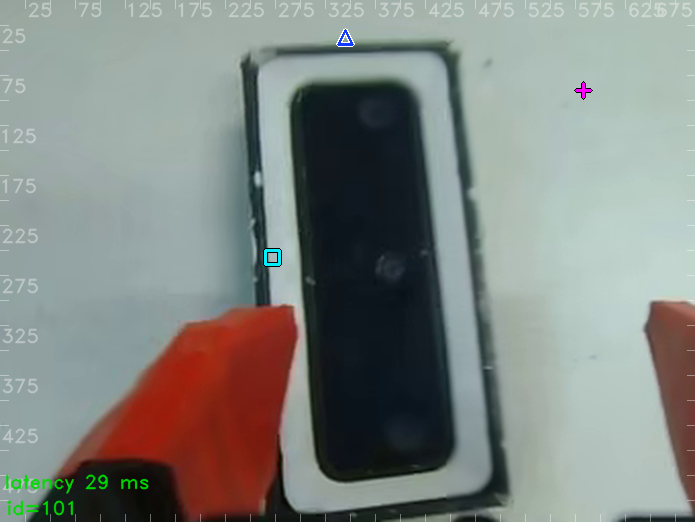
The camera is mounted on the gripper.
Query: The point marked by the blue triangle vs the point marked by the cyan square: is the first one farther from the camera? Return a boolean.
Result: True
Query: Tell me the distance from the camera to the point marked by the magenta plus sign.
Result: 6.8 inches
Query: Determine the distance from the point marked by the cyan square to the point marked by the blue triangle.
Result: 3.0 inches
